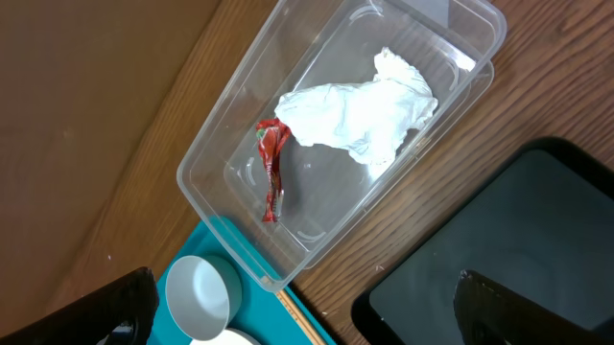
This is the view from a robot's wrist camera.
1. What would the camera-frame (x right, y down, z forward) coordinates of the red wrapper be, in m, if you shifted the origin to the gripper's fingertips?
(-0.038, -0.083, 0.301)
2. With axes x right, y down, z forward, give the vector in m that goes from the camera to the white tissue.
(0.055, -0.057, 0.337)
